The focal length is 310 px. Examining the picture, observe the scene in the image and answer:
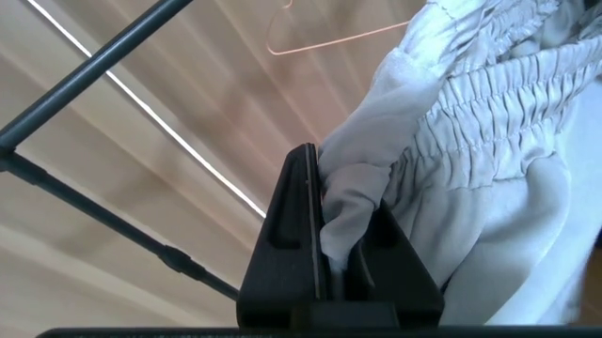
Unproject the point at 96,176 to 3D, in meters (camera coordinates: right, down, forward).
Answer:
(-0.436, 0.023, 0.662)

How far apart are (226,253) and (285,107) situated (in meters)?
0.48

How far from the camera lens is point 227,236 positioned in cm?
91.6

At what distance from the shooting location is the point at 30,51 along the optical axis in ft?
1.73

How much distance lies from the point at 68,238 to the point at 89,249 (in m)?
0.06

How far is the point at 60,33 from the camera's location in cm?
52.3

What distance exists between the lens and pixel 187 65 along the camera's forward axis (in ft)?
2.11

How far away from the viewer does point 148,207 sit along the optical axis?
0.74 m

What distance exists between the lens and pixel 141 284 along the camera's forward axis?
2.750 feet

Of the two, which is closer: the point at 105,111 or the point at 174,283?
the point at 105,111

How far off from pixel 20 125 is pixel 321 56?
59.3 cm

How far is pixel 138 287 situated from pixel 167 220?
23.3cm

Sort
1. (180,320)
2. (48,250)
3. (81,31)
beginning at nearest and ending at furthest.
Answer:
(81,31), (48,250), (180,320)

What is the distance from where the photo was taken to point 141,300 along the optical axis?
2.889 feet

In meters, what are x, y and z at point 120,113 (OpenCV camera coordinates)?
(-0.358, -0.109, 0.621)

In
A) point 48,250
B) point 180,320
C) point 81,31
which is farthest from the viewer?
point 180,320

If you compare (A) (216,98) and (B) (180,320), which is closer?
(A) (216,98)

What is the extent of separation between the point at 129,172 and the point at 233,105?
284 millimetres

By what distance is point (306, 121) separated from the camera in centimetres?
80.4

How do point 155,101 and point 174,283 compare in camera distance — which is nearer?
point 155,101

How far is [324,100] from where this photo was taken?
797 millimetres

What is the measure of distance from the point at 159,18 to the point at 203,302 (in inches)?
35.42

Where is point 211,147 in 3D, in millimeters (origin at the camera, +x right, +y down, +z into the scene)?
(-200, -44, 718)
